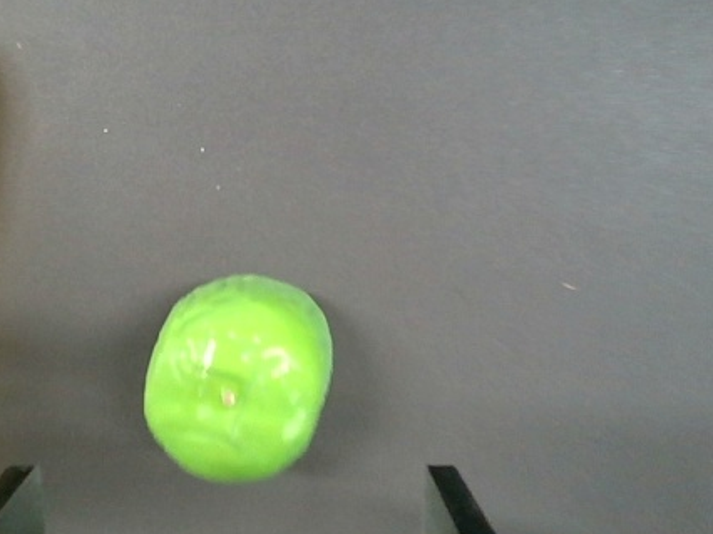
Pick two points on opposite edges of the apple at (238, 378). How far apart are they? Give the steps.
Physical size ≈ 6.3 cm
Edge pixels: (151, 357), (325, 400)
Size in pixels = √((325 - 151)² + (400 - 357)²) = 179 px
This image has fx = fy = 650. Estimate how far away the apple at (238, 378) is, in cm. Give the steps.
Depth = focal length × physical size / size in pixels = 650 × 6.3 / 179 = 22.9 cm
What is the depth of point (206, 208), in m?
0.280
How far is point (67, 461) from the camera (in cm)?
29.1
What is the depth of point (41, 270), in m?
0.286
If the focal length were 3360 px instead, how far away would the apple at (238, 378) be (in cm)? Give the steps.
Depth = focal length × physical size / size in pixels = 3360 × 6.3 / 179 = 118.3 cm
